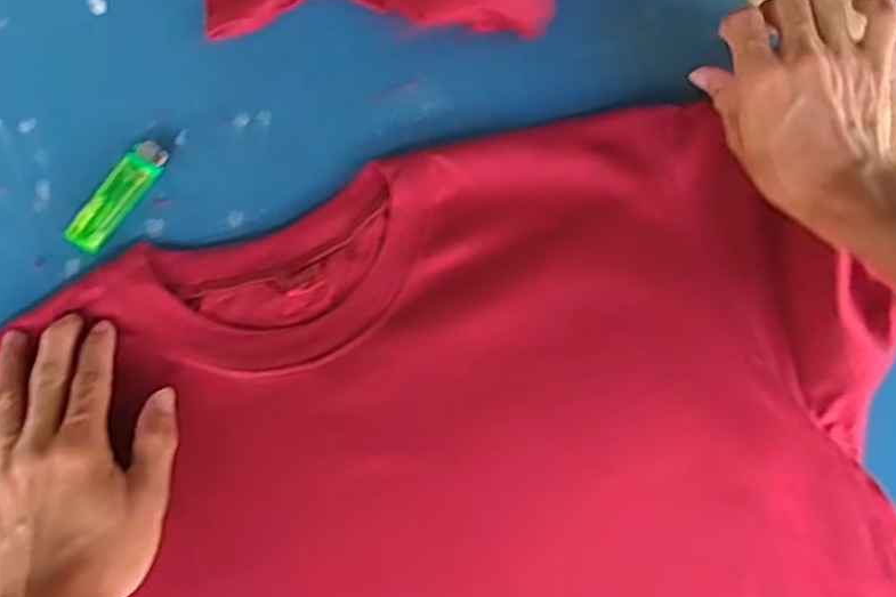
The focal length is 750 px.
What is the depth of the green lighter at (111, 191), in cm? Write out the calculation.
Edges: (160, 142), (76, 247)
Physical span ≈ 8.6 cm
Span in pixels = sqrt((160 - 76)^2 + (247 - 142)^2) = 134 px
Depth = focal length * physical span / span in pixels = 750 * 8.6 / 134 = 48.1 cm
